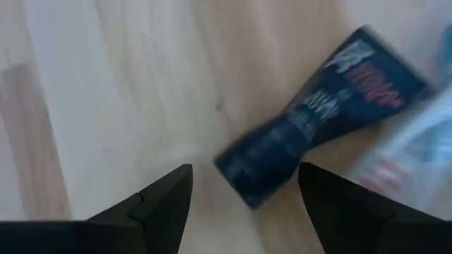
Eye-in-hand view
- If a divider is placed between the wrapped toothbrush @ x=417, y=137 and the dark navy tube @ x=316, y=116, on which side of it in the image does the dark navy tube @ x=316, y=116 end up, left or right?
- Left
- With pixel x growing to the right, is the x of the dark navy tube @ x=316, y=116 minus the x of the wrapped toothbrush @ x=417, y=137 negative or positive?
- Negative
